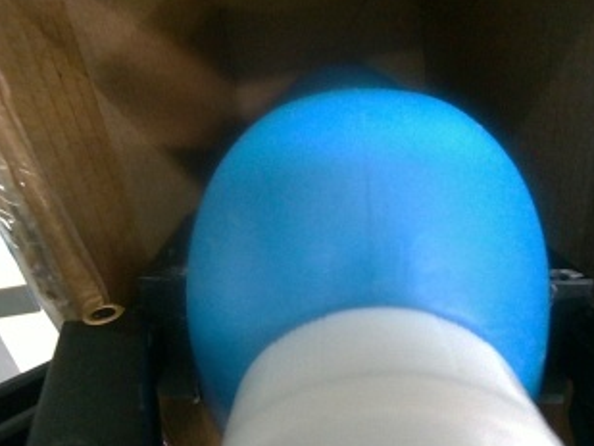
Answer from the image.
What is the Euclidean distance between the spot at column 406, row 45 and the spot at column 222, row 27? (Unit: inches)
Around 3.2 inches, point to point.
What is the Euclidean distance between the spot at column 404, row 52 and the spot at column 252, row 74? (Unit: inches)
Around 2.8 inches, point to point.
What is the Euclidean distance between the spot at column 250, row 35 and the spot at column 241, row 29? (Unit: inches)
Around 0.2 inches, point to point.
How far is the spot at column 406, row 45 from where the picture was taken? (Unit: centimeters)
I'd estimate 18.7 centimeters.
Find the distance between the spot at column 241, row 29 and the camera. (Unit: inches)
7.3 inches or so.
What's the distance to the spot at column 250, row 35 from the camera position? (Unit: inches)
Around 7.4 inches.
